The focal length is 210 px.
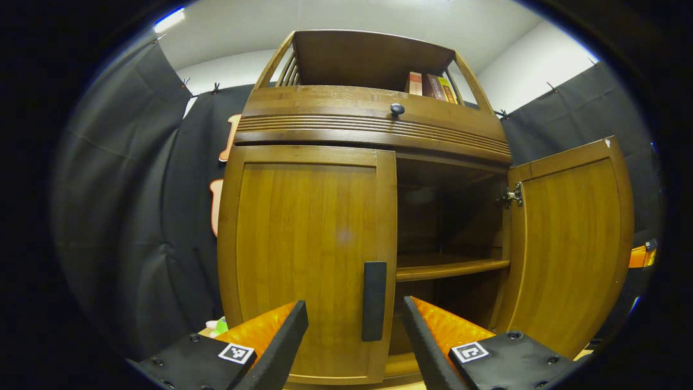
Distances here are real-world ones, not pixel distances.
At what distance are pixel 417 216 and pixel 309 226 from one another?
0.465 metres

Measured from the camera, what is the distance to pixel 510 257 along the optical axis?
29.4 cm

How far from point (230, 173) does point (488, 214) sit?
1.747 ft

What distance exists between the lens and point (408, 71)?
65.0 cm

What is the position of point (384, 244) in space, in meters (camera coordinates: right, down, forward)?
(0.055, 0.080, 0.280)

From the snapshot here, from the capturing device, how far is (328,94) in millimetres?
341

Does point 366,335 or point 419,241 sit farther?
point 419,241

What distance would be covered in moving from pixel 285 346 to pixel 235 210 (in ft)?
0.777

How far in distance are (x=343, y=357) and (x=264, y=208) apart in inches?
11.73

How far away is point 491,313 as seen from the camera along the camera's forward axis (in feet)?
0.985

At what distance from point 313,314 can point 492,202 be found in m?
0.446

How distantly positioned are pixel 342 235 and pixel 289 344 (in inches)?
7.78

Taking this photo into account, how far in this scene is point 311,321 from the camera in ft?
0.800

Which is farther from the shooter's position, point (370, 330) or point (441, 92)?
point (441, 92)

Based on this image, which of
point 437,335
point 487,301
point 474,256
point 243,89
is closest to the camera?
point 437,335

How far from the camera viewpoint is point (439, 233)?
0.635 metres

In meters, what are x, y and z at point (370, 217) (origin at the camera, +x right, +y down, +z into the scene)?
(0.035, 0.037, 0.288)

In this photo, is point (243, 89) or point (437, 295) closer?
point (437, 295)

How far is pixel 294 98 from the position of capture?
0.334 m

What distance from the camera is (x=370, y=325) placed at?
0.222 meters

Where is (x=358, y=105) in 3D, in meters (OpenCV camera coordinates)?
(0.021, -0.185, 0.337)

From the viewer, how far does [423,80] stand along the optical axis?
57.5 centimetres

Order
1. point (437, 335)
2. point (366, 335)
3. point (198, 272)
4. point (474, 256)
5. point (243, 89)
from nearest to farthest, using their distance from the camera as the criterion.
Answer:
point (437, 335) → point (366, 335) → point (474, 256) → point (198, 272) → point (243, 89)
